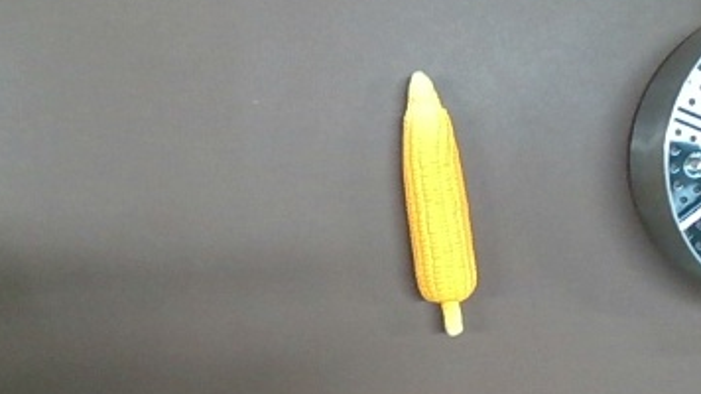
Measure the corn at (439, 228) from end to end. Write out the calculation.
Actual size ≈ 21.1 cm
Endpoints: (420, 73), (453, 335)
Size in pixels = √((453 − 420)² + (335 − 73)²) = 264 px
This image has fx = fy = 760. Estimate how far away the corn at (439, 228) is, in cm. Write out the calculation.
Depth = focal length × actual size ÷ size in pixels = 760 × 21.1 ÷ 264 = 60.7 cm
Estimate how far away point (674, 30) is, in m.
0.598
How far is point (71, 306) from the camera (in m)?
0.646
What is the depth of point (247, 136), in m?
0.619
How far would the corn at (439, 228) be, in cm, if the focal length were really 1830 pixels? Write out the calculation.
Depth = focal length × actual size ÷ size in pixels = 1830 × 21.1 ÷ 264 = 146.3 cm
